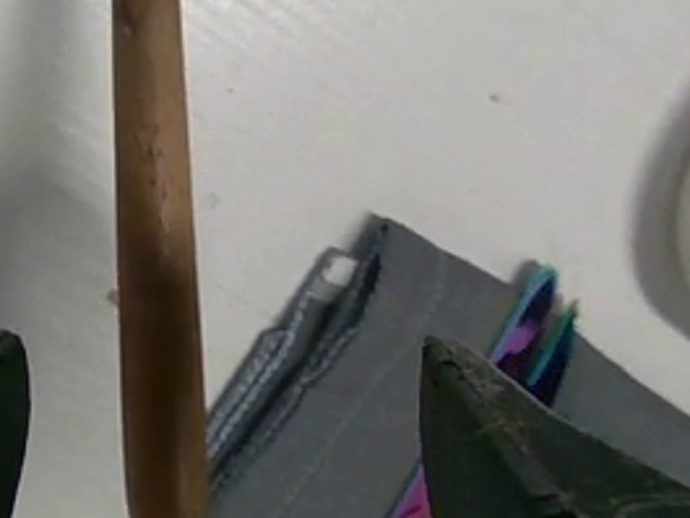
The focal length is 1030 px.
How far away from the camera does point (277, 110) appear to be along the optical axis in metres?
0.221

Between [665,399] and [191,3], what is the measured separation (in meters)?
0.195

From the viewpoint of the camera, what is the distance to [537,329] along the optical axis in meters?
0.278

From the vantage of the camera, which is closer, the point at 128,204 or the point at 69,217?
the point at 128,204

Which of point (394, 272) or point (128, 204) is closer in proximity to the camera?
point (128, 204)

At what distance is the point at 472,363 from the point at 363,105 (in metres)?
0.112

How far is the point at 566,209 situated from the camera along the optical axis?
27.2 centimetres

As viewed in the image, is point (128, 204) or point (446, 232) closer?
point (128, 204)

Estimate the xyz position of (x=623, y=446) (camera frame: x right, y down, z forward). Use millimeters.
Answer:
(82, 56, 313)

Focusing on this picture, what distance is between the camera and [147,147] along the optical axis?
164mm

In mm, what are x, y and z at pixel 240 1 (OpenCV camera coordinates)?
(-22, -53, 208)

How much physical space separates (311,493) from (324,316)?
0.049 metres

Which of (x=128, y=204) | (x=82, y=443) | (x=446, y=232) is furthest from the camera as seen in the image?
(x=446, y=232)

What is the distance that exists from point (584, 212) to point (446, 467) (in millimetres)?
163

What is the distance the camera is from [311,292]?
239mm

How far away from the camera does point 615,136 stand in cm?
27.1

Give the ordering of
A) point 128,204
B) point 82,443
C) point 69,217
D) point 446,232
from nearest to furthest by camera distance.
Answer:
point 128,204 → point 69,217 → point 82,443 → point 446,232

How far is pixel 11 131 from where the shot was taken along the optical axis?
0.195m

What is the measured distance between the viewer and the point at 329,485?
26.2 cm

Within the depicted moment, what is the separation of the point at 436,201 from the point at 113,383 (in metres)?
0.089

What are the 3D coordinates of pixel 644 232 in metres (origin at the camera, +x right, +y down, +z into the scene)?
(0.082, -0.007, 0.290)

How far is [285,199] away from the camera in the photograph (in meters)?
0.230
